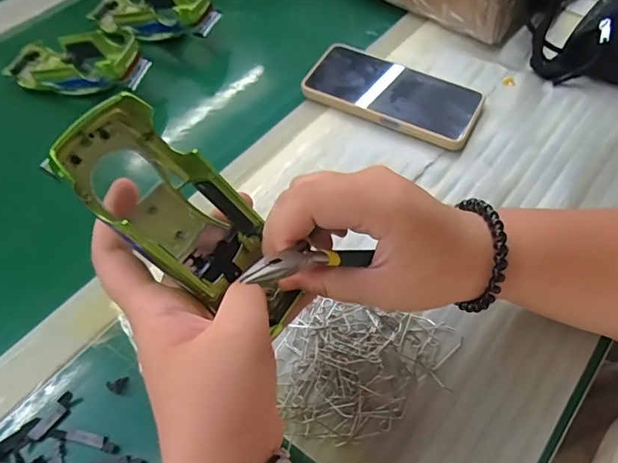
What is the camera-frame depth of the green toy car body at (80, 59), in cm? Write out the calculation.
Edge pixels: (6, 76), (139, 47)
True size parallel to the image plane ~ 12.8 cm
Size in the image = sqrt((139 - 6)**2 + (76 - 47)**2) = 136 px
Focal length ~ 480 px
Distance from the camera = focal length * true size / size in the image = 480 * 12.8 / 136 = 45.2 cm
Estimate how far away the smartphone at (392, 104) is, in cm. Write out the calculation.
Edge pixels: (312, 68), (475, 126)
True size parallel to the image plane ~ 16.5 cm
Size in the image = sqrt((475 - 312)**2 + (126 - 68)**2) = 173 px
Distance from the camera = focal length * true size / size in the image = 480 * 16.5 / 173 = 45.8 cm
